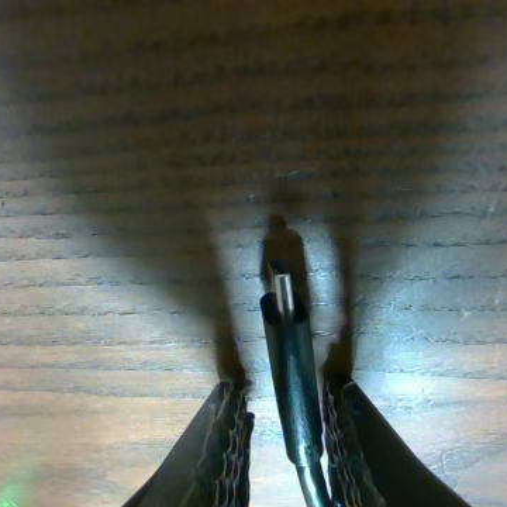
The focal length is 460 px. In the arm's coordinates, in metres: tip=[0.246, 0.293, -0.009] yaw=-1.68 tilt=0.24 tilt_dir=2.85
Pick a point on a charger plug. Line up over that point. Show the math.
Charger plug: pixel (289, 338)
Spot straight below the gripper: (272, 419)
Error right in the image ~ 0.002 m
Error up in the image ~ 0.024 m
Image right, in the arm's axes = (cos(yaw), sin(yaw)) = (cos(-1.68), sin(-1.68)) = (-0.109, -0.994)
Image up, in the arm's axes = (-sin(yaw), cos(yaw)) = (0.994, -0.109)
Move = error right * image right + error up * image up = 0.002 * (-0.109, -0.994) + 0.024 * (0.994, -0.109) = (0.024, -0.005) m
Target = tip + move = (0.246, 0.293) + (0.024, -0.005) = (0.270, 0.288) m
Distance to move = sqrt(0.024**2 + (-0.005)**2) = 0.025 m
Lined up to begin with (within 0.02 m)? 0.025 >= 0.02, so no
